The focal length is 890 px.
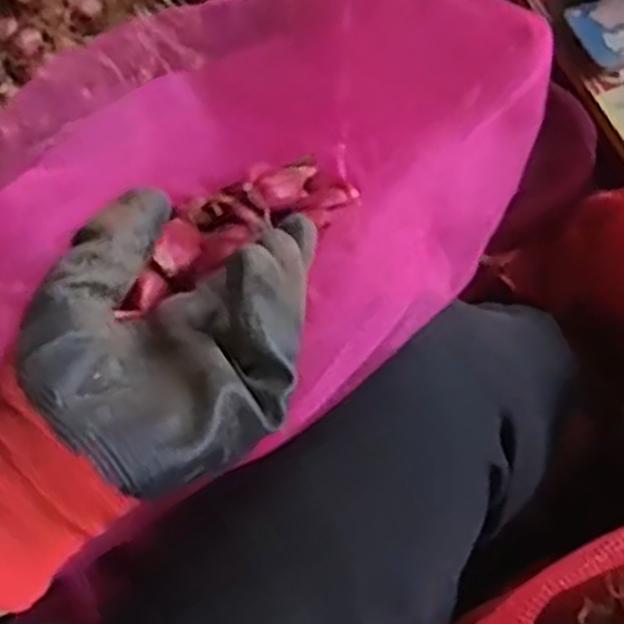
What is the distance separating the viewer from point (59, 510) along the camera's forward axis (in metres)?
0.292

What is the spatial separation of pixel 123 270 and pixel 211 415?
7.1 cm

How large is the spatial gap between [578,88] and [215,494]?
1.938 ft

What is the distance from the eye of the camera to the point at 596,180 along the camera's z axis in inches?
31.51

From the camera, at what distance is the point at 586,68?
2.737 feet

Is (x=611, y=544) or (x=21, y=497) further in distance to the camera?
(x=611, y=544)

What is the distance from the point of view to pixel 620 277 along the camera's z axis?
722mm

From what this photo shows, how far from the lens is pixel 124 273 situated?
349 millimetres

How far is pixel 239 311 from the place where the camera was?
0.334 meters

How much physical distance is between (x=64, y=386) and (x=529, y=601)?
27.1 cm

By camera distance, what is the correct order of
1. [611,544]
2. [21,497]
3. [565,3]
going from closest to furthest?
[21,497], [611,544], [565,3]

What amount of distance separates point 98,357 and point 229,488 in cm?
13.0

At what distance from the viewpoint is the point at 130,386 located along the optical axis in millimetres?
332

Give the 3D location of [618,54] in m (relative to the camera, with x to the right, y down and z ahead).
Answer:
(0.286, -0.239, 0.824)

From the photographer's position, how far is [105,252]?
13.61 inches

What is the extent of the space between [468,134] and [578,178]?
0.442m

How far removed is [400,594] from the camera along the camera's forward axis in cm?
43.5

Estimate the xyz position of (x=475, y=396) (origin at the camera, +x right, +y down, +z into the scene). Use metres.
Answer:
(0.083, 0.043, 0.442)

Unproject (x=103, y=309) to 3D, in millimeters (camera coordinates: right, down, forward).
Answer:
(-78, -1, 339)

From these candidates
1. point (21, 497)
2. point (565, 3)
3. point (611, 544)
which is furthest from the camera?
point (565, 3)

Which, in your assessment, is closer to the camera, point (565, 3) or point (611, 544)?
point (611, 544)

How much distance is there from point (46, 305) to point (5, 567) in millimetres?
92
